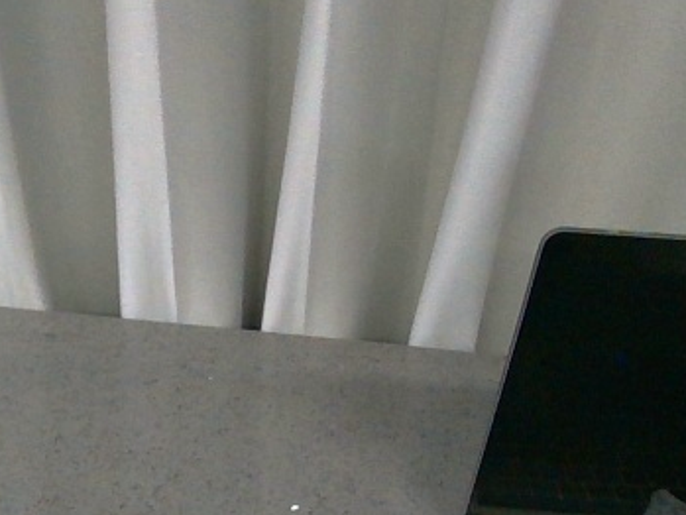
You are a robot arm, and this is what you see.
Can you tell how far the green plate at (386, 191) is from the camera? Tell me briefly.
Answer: I'd need a view that shows the green plate, and this one doesn't.
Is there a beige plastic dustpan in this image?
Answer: No
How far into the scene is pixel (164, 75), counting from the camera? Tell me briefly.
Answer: Its depth is about 564 mm.
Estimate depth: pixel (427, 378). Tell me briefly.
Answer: It's roughly 647 mm from the lens.
